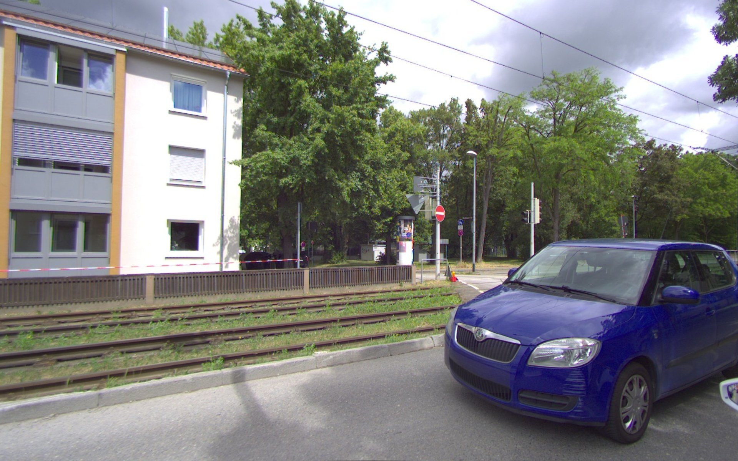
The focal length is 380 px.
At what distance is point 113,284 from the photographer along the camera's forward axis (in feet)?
28.9

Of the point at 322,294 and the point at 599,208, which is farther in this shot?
the point at 599,208

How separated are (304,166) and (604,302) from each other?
1200 centimetres

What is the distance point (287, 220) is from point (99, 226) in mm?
7344

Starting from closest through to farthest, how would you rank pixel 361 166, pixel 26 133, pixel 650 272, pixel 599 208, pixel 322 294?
pixel 650 272 < pixel 322 294 < pixel 26 133 < pixel 361 166 < pixel 599 208

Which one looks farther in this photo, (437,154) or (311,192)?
(437,154)

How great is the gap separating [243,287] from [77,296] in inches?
142

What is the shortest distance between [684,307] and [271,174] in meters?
13.0

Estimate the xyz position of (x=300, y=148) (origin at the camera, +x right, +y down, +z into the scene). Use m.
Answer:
(-2.66, -3.04, 14.09)

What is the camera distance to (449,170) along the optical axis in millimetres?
36298

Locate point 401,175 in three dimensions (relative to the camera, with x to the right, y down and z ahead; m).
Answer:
(2.50, -4.68, 31.93)

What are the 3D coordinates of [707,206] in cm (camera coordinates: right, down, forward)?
(3686, -284, 4152)

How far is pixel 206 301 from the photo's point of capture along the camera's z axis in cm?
897

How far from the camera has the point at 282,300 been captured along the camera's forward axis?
9957 mm

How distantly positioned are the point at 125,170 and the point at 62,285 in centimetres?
642

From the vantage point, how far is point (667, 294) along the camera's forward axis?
330cm

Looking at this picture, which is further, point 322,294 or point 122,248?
point 122,248

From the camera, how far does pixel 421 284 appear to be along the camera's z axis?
1230 centimetres

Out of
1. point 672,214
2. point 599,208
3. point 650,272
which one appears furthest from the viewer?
point 672,214

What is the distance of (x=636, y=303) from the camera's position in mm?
3144

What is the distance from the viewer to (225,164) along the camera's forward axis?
15.2m

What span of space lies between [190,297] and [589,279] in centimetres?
876

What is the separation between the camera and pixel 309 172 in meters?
13.7
